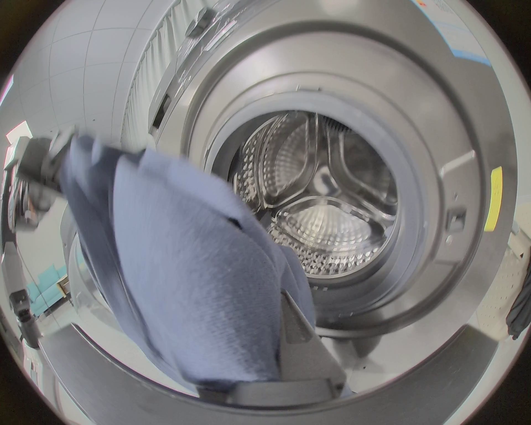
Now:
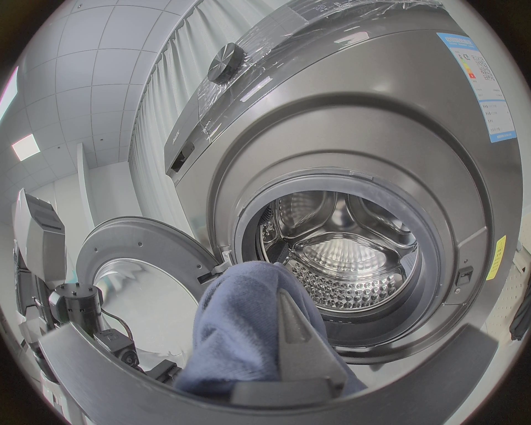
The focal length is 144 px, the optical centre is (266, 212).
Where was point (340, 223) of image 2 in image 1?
[323, 191]
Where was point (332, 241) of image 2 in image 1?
[314, 208]
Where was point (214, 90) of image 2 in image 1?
[190, 45]
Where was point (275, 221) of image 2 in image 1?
[258, 185]
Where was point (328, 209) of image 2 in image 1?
[309, 174]
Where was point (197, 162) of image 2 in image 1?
[172, 112]
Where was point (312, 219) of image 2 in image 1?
[295, 184]
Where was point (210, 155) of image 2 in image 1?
[183, 102]
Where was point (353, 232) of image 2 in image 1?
[335, 197]
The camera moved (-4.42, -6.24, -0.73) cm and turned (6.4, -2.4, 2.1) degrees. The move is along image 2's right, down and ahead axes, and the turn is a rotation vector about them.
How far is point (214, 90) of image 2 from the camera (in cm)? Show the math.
In image 1: (190, 45)
Lens distortion: too large to triangulate
Estimated depth ~ 15.6 cm
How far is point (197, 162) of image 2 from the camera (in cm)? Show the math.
In image 1: (172, 112)
Lens distortion: too large to triangulate
Estimated depth ~ 23.5 cm
